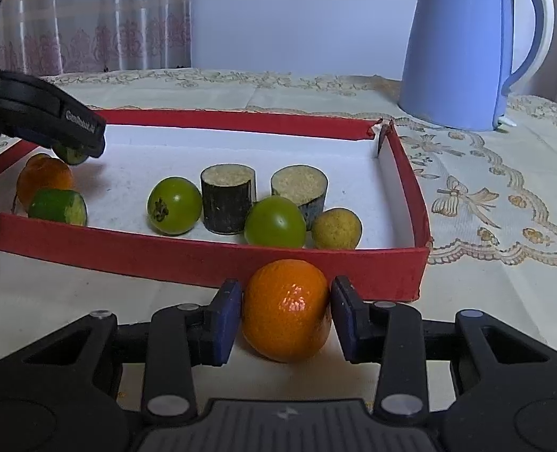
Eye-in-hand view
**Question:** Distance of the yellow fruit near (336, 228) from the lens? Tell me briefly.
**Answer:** Roughly 8.6 inches from the viewpoint.

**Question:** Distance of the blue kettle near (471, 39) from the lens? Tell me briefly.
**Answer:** Roughly 16.0 inches from the viewpoint.

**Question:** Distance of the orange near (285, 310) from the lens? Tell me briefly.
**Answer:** Roughly 6.0 inches from the viewpoint.

